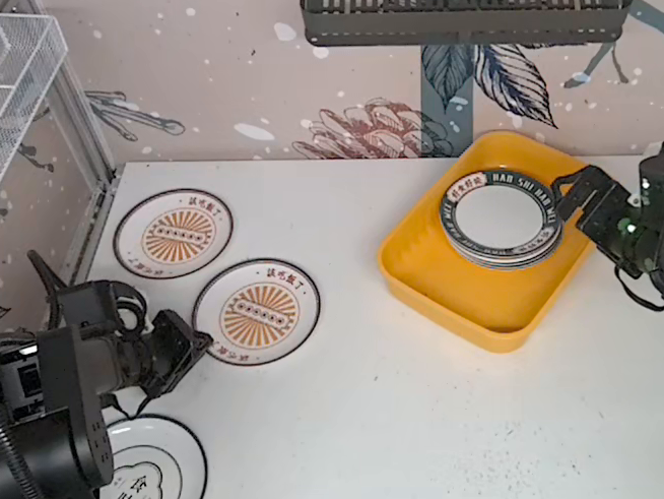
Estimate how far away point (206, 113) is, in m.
1.192
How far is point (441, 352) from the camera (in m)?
1.002
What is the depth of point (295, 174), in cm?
124.8
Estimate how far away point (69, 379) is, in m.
0.539
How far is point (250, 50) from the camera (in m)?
1.106
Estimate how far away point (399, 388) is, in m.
0.970
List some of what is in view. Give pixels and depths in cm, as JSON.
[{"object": "green rim plate", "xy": [487, 260], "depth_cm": 105.1}]
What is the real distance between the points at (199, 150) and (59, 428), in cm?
77.8
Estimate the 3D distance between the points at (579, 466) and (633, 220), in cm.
33.2
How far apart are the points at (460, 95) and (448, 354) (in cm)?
42.1
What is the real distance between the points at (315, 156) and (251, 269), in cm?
26.1
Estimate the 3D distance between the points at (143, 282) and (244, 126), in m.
0.306
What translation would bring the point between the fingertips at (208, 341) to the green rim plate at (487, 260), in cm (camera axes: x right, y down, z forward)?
38.6, -11.0, 3.9
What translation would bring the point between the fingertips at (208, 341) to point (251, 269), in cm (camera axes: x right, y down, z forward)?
4.2, -9.5, 7.2
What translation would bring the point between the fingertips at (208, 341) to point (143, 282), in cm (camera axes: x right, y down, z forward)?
-11.1, -7.8, 5.9
